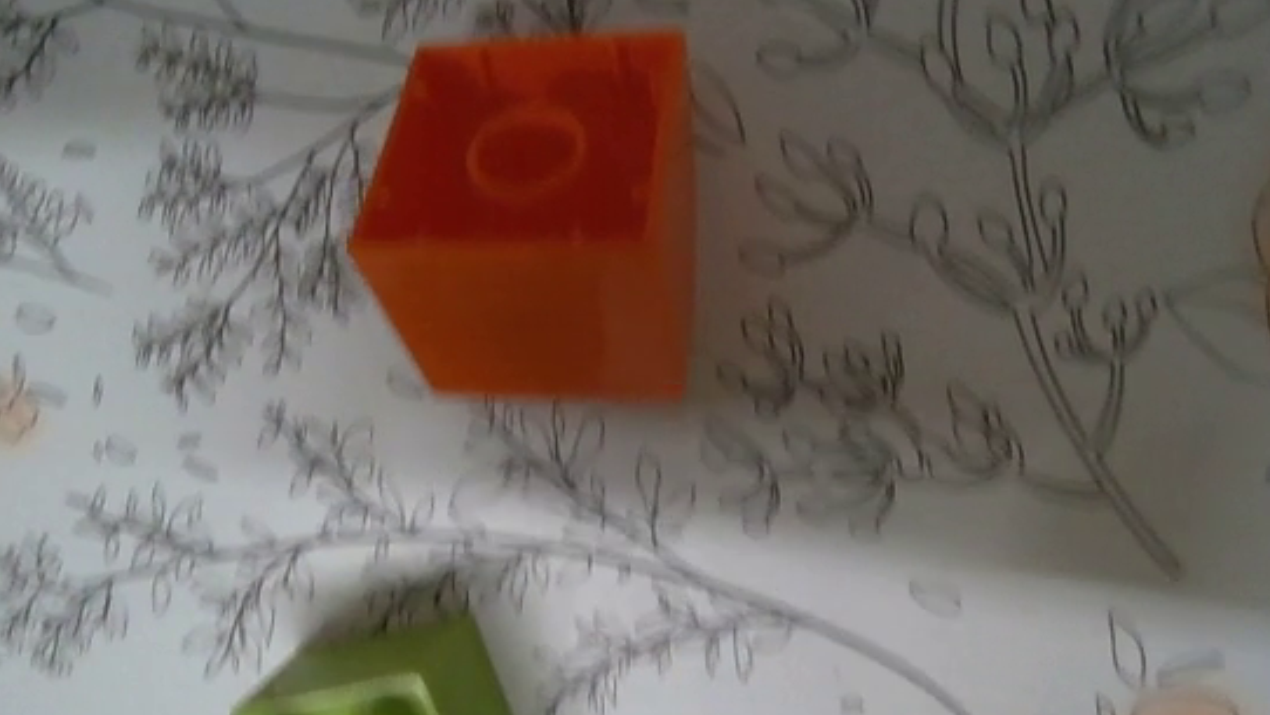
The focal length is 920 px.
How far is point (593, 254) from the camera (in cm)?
8.6
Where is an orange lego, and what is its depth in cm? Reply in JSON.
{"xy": [533, 212], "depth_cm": 9.1}
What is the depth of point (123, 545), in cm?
14.6
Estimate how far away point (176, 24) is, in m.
0.12
